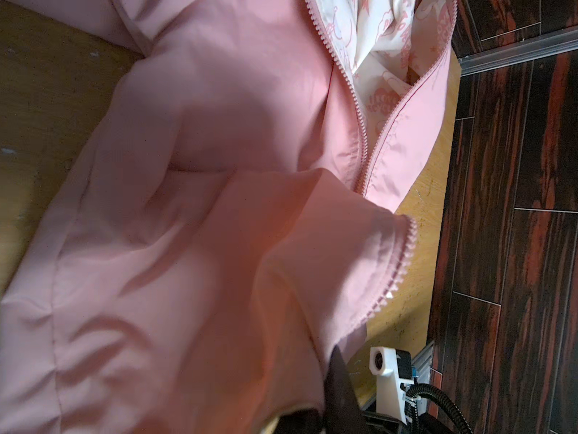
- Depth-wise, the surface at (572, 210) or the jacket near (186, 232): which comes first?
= jacket near (186, 232)
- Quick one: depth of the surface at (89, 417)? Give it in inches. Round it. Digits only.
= 6
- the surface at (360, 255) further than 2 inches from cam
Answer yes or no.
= Yes.
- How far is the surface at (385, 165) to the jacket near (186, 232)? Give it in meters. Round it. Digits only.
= 0.21
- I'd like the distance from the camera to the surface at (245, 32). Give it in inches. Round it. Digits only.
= 7
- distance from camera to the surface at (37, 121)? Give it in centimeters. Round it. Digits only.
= 14
